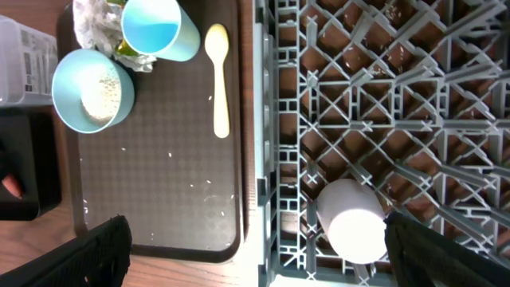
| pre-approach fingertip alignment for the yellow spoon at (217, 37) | left 5 centimeters; up 6 centimeters |
